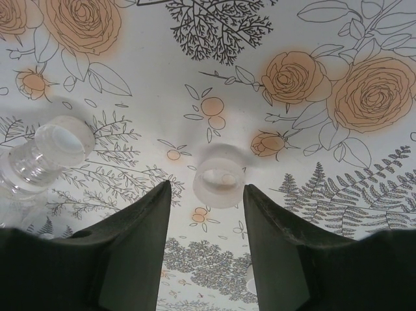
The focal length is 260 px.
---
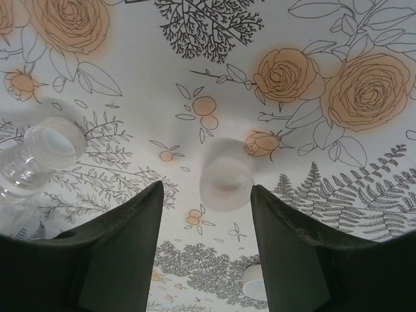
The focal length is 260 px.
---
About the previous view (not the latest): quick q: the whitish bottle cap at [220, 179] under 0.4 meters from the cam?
yep
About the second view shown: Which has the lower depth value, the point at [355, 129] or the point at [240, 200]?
Pretty sure it's the point at [355, 129].
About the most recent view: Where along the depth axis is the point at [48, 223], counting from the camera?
I'd estimate 0.216 meters.
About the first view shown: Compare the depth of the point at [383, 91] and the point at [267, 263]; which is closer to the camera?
The point at [267, 263] is the nearer one.
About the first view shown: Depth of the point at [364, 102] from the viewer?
Around 0.127 meters.
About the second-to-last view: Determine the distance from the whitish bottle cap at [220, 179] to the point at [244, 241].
0.066 meters or so.
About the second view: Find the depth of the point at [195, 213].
Roughly 0.185 meters.
